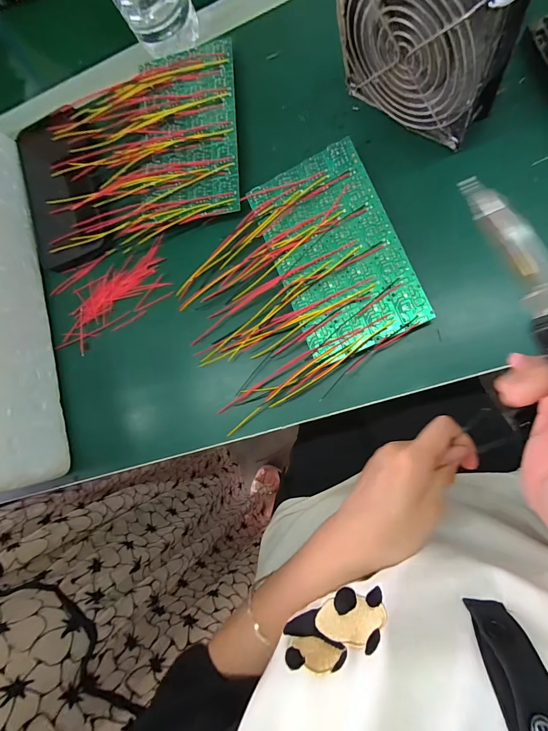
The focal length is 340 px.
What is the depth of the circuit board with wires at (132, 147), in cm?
33.9
